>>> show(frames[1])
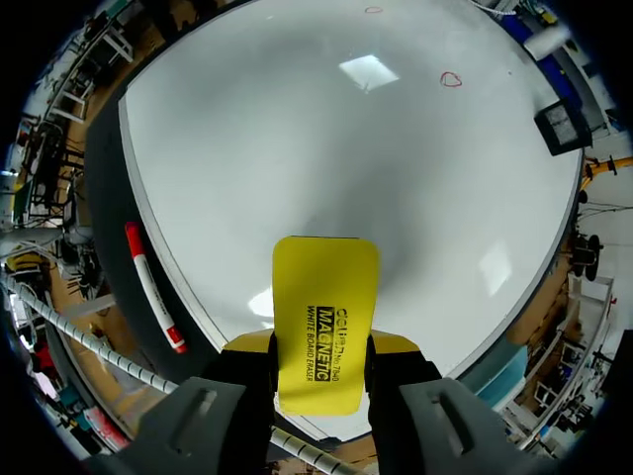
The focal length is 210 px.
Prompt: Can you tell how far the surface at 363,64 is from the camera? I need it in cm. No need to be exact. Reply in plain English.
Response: The camera is 15 cm from the surface at 363,64.

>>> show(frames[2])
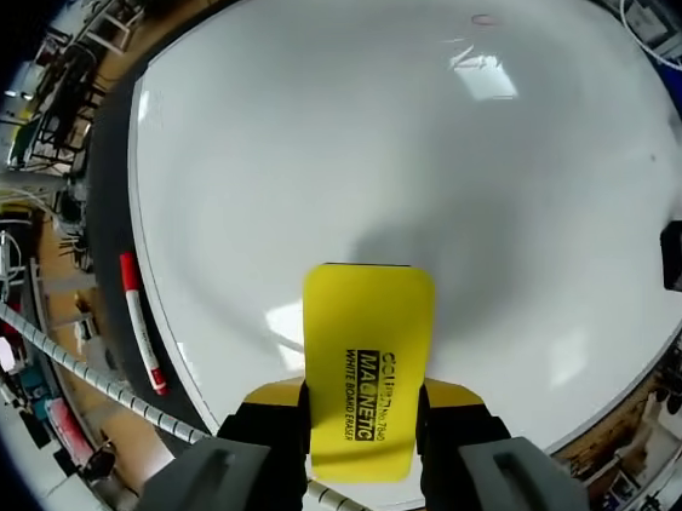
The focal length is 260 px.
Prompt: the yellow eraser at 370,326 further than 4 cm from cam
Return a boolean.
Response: True

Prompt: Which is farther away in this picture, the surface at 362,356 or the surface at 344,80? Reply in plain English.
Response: The surface at 344,80 is further.

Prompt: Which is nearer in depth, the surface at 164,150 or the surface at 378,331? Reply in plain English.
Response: The nearer one is the surface at 378,331.

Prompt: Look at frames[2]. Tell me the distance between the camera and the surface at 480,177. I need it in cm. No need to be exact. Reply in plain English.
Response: It's about 14 cm away.

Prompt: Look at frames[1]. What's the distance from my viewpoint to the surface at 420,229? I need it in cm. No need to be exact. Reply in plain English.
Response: Looks like 15 cm.

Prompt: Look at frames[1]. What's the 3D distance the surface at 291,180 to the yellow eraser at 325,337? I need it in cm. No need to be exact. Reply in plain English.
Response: approx 11 cm

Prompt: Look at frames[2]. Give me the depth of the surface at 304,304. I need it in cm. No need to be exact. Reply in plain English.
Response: Close to 9 cm.

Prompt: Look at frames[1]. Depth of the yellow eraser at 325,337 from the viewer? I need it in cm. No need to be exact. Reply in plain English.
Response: It's about 9 cm away.

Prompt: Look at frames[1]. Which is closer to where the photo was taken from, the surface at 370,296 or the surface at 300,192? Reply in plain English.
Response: The surface at 370,296, it seems.

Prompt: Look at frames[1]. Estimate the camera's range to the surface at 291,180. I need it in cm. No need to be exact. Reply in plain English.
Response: Estimated at 15 cm.

